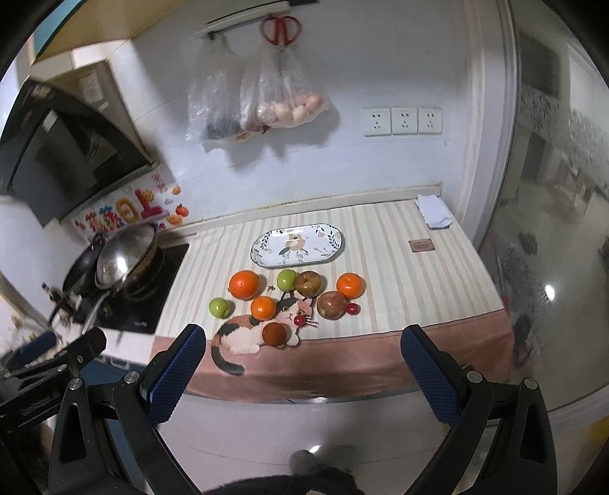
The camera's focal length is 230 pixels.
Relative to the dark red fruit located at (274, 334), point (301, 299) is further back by 9.4 centimetres.
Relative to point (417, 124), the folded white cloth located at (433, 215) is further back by 9.1 centimetres.
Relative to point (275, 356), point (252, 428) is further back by 48.9 centimetres.
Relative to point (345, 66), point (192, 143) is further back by 16.5 centimetres.
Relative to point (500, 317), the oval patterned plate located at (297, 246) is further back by 28.9 centimetres.
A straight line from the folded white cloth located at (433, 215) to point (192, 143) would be 80.1 centimetres long.
